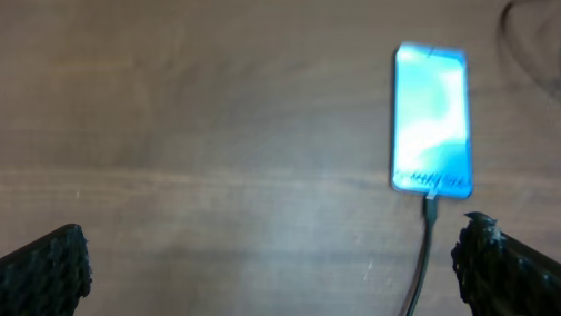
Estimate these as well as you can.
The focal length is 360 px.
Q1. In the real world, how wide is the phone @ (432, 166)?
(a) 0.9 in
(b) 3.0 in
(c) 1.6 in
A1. (b)

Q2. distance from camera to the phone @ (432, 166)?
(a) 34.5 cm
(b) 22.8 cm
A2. (a)

